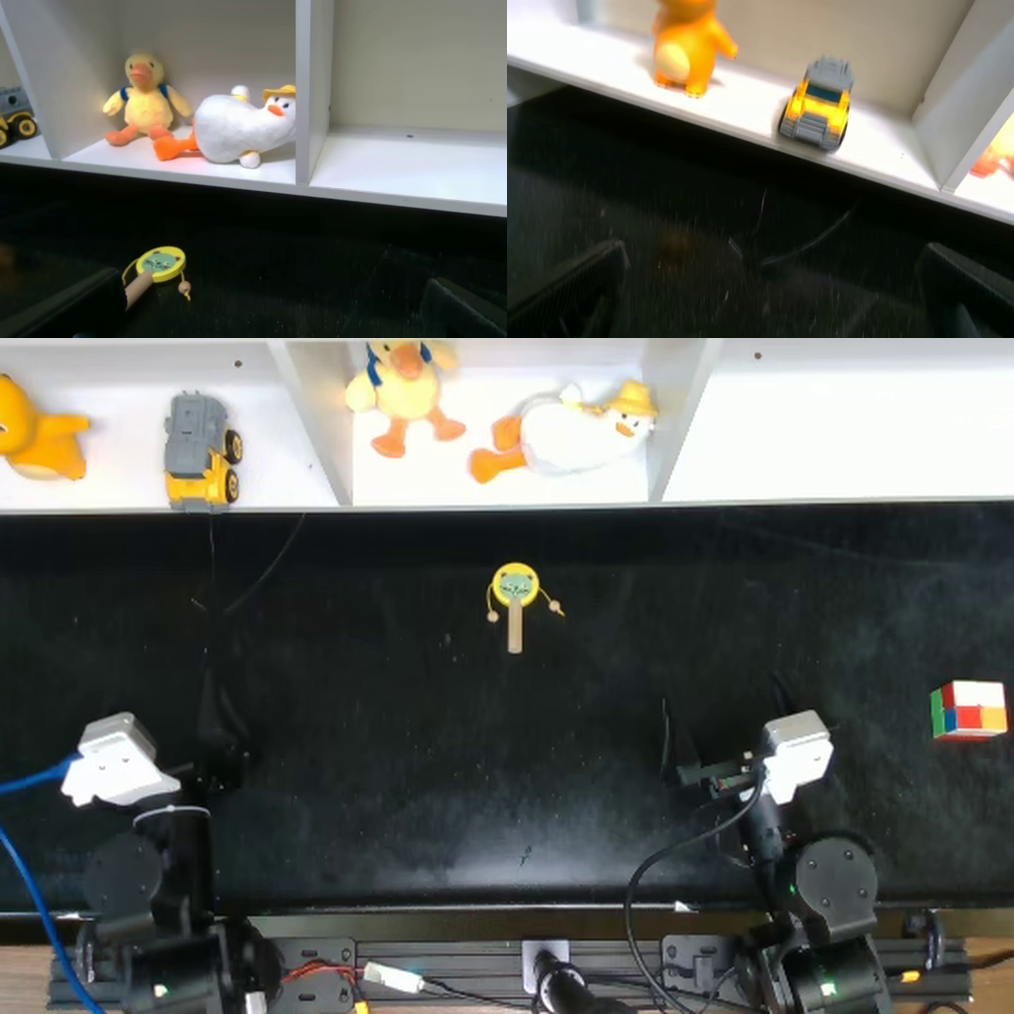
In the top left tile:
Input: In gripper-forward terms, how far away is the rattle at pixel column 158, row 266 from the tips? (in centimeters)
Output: 17.1
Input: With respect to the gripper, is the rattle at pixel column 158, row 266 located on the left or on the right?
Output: left
